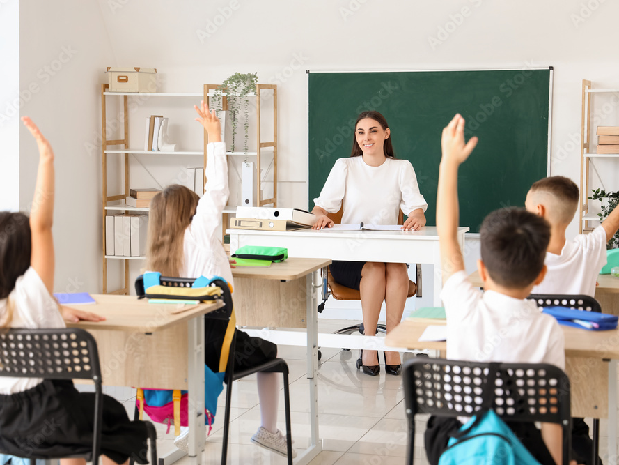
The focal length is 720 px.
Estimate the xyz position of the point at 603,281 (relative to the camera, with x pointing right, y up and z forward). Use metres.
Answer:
(1.15, -0.19, 2.82)

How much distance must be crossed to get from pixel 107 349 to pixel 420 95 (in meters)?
3.46

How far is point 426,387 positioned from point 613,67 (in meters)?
4.03

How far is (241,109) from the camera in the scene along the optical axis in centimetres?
560

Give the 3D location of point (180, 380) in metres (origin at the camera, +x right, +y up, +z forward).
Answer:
(-0.43, -0.49, 2.39)

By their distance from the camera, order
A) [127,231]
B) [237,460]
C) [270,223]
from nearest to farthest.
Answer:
[237,460]
[270,223]
[127,231]

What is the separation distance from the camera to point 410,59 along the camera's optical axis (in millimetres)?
5279

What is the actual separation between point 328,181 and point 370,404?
4.82 ft

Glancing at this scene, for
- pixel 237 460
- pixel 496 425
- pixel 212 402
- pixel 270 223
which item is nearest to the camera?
pixel 496 425

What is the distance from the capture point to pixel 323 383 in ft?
13.2

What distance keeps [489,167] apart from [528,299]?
324cm

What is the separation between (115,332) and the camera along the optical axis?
98.7 inches

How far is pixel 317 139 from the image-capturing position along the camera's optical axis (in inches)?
217

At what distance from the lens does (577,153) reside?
199 inches

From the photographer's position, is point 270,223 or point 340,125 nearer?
point 270,223

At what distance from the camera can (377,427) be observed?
3.29 meters

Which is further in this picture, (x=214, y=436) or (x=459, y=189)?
(x=459, y=189)

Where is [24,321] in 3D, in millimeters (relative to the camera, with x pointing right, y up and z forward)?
(-724, -226, 1832)

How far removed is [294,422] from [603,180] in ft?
9.72

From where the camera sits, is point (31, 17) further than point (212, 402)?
Yes

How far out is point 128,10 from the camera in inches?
221

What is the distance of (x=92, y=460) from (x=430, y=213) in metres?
3.90

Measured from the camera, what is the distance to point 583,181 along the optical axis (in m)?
5.05
